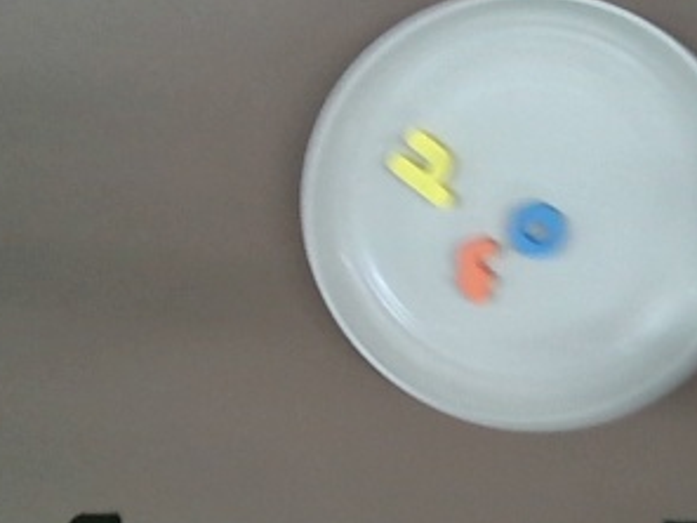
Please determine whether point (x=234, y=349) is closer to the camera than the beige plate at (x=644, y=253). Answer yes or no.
No.
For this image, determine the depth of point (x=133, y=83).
About 43.9 cm.
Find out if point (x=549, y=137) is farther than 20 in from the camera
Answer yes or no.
No.
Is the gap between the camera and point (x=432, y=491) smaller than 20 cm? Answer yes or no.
No.
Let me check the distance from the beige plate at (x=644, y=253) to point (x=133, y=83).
About 25.0 cm.
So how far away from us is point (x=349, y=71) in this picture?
About 40.9 cm.
